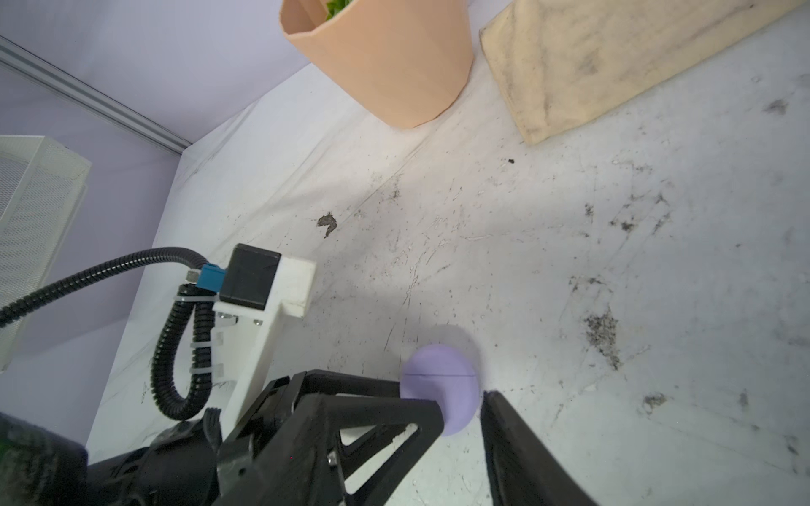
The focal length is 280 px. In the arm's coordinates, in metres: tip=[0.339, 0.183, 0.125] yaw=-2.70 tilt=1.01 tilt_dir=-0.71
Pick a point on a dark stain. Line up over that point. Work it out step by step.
Dark stain: pixel (327, 220)
Spot straight below the gripper: (493, 392)
Gap right in the image ≈ -0.157 m
Gap up in the image ≈ 0.158 m
Image right, in the arm's axes = (cos(yaw), sin(yaw)) = (cos(-2.70), sin(-2.70)) = (-0.904, -0.427)
Image up, in the arm's axes = (-sin(yaw), cos(yaw)) = (0.427, -0.904)
Move = gap right × image right + gap up × image up = -0.157 × (-0.904, -0.427) + 0.158 × (0.427, -0.904) = (0.209, -0.076) m
Goal = tip + move = (0.339, 0.183) + (0.209, -0.076) = (0.548, 0.107) m
Distance to move = √(0.209² + (-0.076)²) = 0.222 m
Lined up before the move (within 0.02 m)? 0.222 ≥ 0.02, so no
